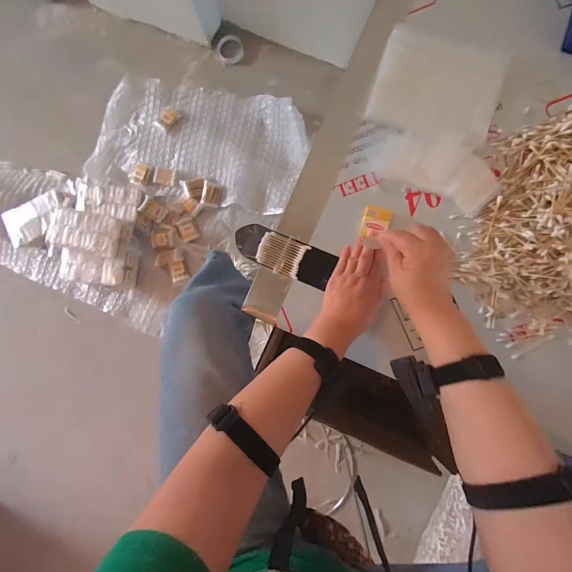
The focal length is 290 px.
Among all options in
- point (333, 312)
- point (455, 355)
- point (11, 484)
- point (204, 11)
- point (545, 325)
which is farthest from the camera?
point (11, 484)

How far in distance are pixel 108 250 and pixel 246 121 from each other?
23.15 inches

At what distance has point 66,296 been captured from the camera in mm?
969

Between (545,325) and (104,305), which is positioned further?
(104,305)

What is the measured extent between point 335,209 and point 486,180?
23.0 cm

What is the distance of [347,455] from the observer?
89.0cm

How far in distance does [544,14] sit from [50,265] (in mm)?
1338

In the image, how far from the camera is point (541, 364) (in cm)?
45.1

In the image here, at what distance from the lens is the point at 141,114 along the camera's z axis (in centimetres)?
96.1

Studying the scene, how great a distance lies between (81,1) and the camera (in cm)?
98.0

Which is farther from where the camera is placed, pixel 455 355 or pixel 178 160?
pixel 178 160

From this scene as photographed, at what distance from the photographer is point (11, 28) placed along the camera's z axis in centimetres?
110.4

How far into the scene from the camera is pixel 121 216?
900 mm

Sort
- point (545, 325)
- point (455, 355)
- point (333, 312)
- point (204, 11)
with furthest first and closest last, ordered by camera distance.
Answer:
point (204, 11)
point (545, 325)
point (333, 312)
point (455, 355)

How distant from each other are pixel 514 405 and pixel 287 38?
3.784 feet

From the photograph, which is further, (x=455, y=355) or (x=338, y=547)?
(x=338, y=547)

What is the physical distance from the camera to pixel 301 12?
0.900m

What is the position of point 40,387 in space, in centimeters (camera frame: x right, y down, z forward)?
(-87.5, 36.2, 102.4)

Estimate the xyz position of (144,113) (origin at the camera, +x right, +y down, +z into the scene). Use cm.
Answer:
(-46.7, -56.8, 95.9)

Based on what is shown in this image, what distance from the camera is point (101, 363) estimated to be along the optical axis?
97.7cm

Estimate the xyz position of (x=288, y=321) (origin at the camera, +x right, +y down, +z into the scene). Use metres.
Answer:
(0.003, 0.059, 0.477)

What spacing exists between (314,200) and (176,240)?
0.609 meters

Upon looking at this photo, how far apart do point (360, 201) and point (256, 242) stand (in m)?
0.184
